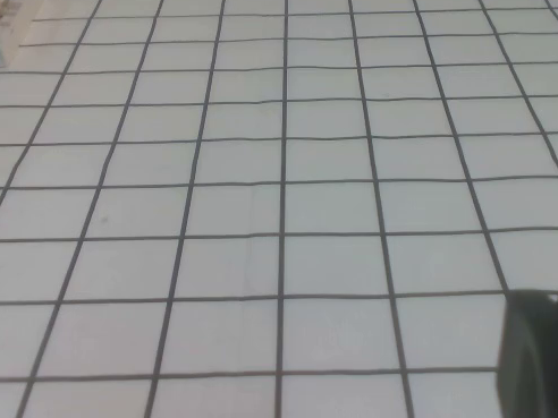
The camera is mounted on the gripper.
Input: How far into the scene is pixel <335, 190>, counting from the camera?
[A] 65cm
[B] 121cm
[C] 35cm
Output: C
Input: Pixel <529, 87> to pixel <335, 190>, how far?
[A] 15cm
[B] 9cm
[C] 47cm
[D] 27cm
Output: A
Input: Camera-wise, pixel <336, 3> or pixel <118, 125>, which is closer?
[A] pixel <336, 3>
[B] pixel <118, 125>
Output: B
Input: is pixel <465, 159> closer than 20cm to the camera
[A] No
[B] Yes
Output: A
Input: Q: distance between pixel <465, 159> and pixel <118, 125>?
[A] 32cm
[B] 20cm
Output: B
